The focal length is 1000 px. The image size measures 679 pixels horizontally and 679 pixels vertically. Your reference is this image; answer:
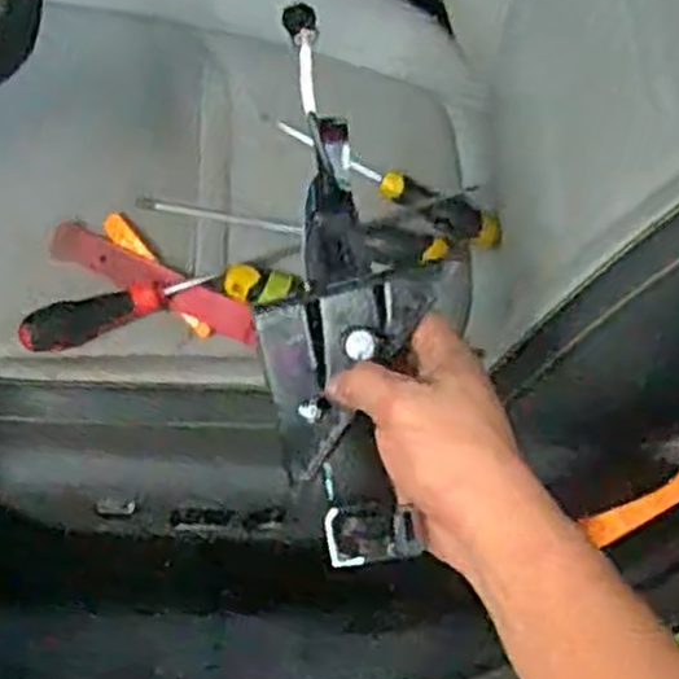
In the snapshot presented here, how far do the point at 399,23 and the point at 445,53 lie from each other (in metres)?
0.054

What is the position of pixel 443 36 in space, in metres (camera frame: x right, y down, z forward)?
(0.099, -0.287, 0.961)

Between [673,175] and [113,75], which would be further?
[113,75]

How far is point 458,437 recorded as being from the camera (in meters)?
0.437

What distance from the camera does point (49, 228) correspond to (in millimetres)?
817

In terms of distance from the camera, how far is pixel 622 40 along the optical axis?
28.15 inches

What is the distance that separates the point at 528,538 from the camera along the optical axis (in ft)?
1.367

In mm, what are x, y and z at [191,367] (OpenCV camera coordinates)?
(-123, 23, 820)

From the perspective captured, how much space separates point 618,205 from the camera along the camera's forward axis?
26.85 inches

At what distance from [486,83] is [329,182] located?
472 millimetres

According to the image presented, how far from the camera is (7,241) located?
809 millimetres

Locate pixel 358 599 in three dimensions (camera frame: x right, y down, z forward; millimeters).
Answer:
(18, 247, 937)

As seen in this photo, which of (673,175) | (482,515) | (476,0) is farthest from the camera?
(476,0)

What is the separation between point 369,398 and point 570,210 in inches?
13.43

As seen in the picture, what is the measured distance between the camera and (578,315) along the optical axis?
2.011ft

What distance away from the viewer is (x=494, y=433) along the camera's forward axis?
0.436 metres

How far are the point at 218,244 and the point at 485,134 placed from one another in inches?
10.53

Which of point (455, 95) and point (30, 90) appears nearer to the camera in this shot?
point (30, 90)

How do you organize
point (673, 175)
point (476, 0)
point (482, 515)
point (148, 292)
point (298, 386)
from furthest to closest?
point (476, 0) > point (148, 292) > point (673, 175) > point (298, 386) > point (482, 515)

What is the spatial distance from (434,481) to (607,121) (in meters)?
0.384

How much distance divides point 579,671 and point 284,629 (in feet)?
1.947

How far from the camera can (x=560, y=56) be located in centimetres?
79.8

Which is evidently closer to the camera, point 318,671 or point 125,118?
point 125,118
